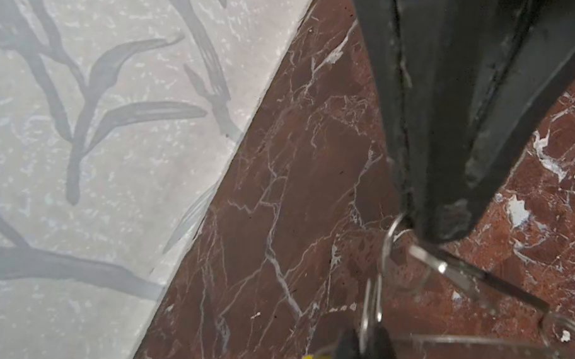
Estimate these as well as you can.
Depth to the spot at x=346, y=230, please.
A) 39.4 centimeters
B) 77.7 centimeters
A
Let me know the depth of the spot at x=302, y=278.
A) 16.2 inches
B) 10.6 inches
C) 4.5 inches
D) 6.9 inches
A
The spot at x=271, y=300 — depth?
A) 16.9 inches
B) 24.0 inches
A
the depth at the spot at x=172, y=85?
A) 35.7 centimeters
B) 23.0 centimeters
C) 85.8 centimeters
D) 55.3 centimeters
D
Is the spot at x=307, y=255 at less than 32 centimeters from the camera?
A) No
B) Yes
A
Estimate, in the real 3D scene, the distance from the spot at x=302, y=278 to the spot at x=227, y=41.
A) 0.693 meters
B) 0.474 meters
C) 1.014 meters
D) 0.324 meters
D
